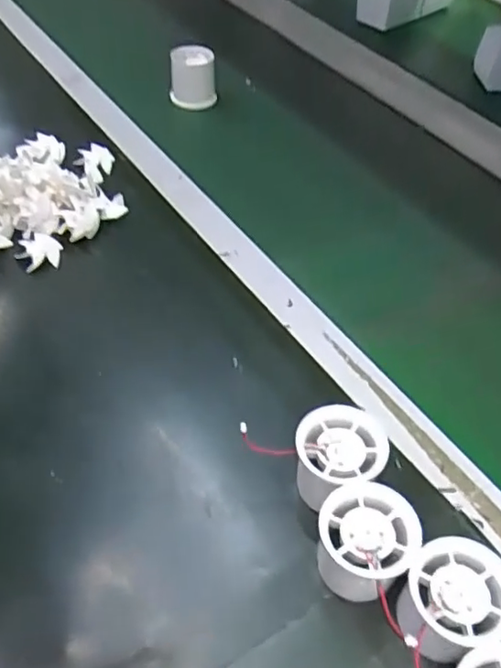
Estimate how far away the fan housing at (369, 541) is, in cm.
36.5
